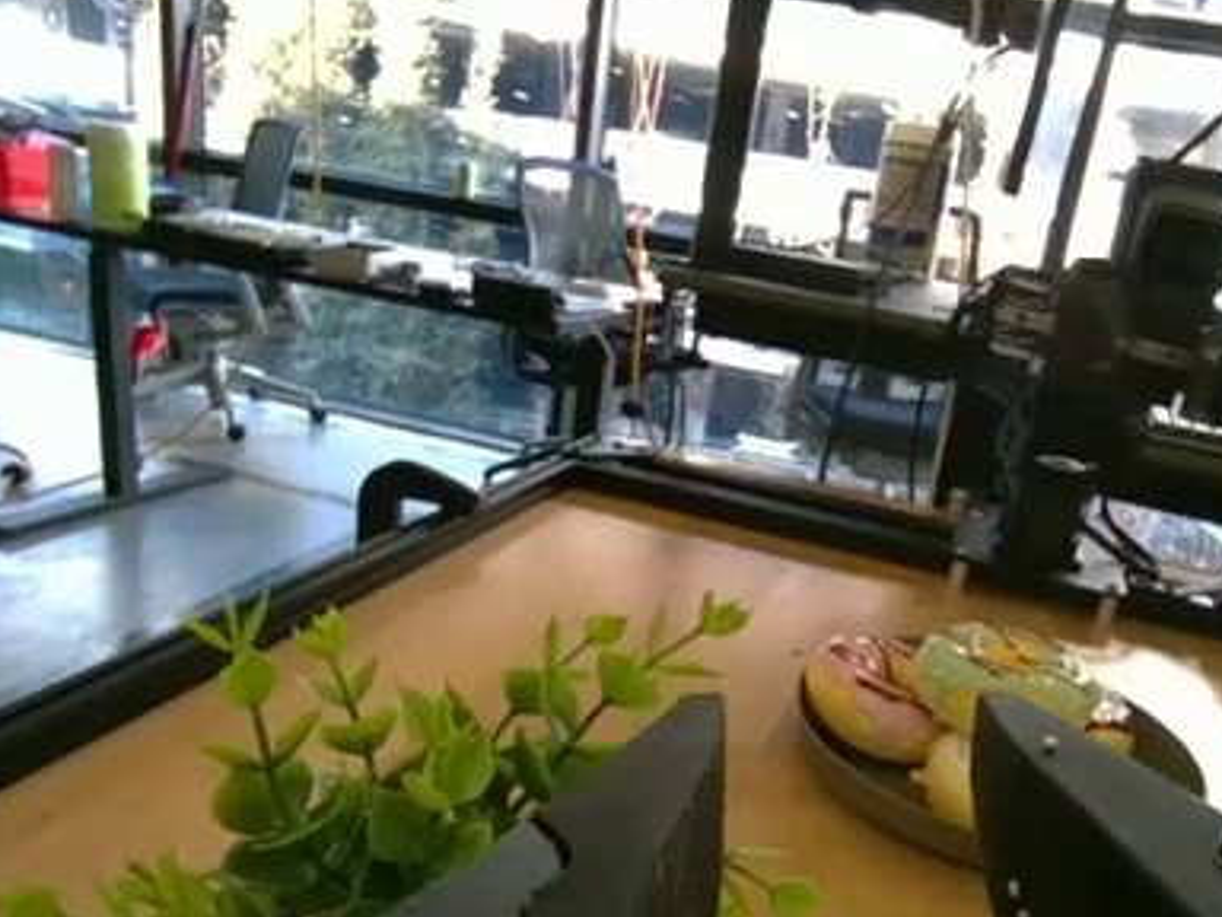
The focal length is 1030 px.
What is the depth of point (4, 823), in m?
0.355
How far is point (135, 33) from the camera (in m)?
3.835
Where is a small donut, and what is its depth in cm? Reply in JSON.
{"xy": [870, 711], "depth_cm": 47.6}
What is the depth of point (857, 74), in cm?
226.8
